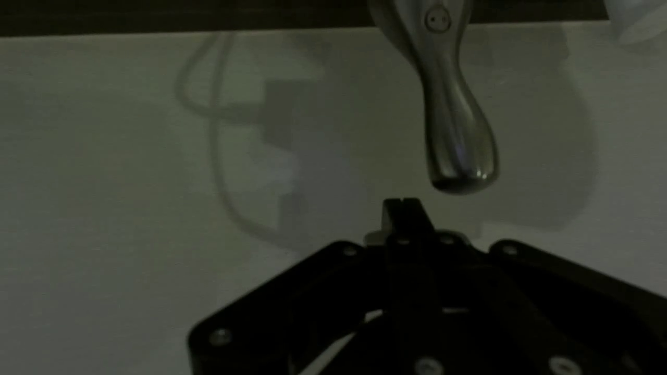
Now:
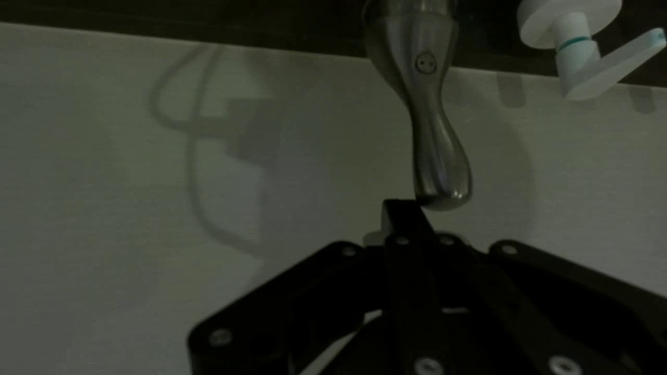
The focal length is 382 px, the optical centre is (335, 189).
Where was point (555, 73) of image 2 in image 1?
[605, 13]
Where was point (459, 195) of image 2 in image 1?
[483, 175]
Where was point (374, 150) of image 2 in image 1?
[396, 127]
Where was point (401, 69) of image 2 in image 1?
[409, 30]
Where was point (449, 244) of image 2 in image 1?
on the gripper
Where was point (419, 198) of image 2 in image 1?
[435, 182]
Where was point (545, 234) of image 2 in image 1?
[601, 204]
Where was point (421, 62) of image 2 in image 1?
[432, 19]
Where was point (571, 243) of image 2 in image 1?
[633, 212]
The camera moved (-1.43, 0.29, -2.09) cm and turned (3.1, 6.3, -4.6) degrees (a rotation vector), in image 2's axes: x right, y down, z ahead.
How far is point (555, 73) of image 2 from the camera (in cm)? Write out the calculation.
Match in image 1: (605, 13)
Lens distortion: small
Corrected for the turn = (605, 13) rotated by (-3.1, -6.3, 4.6) degrees = (553, 67)
Shift in y = 67 - 73 = -6 px, too small to triangulate
Depth: about 33.4 cm
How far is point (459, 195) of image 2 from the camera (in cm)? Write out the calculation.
Match in image 1: (483, 175)
Lens distortion: small
Corrected for the turn = (483, 175) rotated by (-3.1, -6.3, 4.6) degrees = (436, 206)
Shift in x = 436 - 459 = -23 px
Pixels from centre = 436 - 335 = 101 px
Depth = (focal length * move right - pixels from centre * move ahead) / shift = (382 * (-1.43) - 101 * (-2.09)) / (-23) = (-546.26 - (-211.09)) / (-23) = -335.17 / (-23) = 14.6 cm
